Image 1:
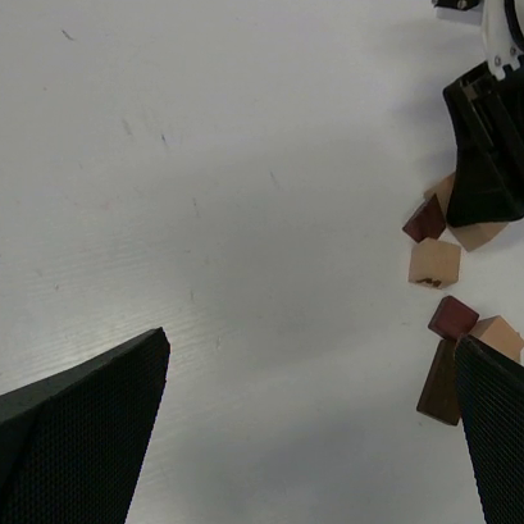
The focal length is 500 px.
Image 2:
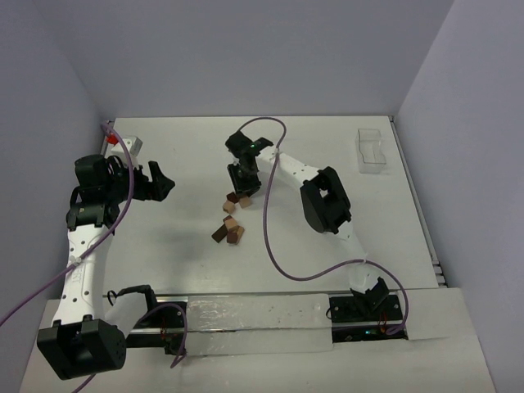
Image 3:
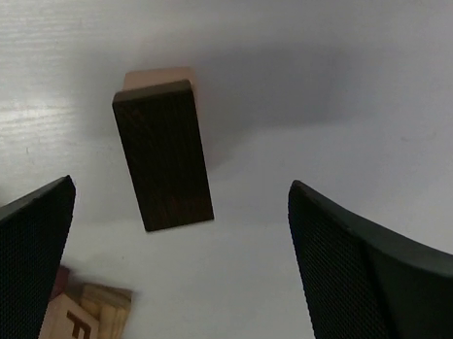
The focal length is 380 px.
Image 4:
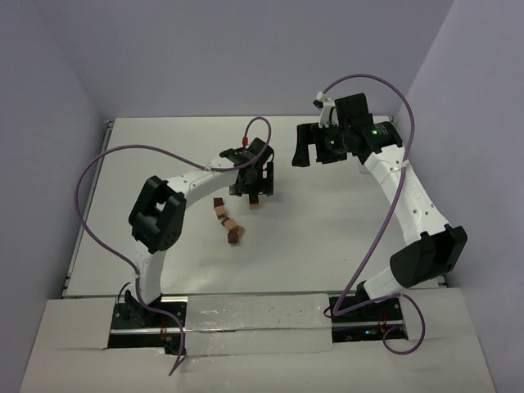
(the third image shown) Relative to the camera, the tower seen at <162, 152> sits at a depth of 0.14 metres.
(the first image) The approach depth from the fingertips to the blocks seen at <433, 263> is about 0.18 metres.
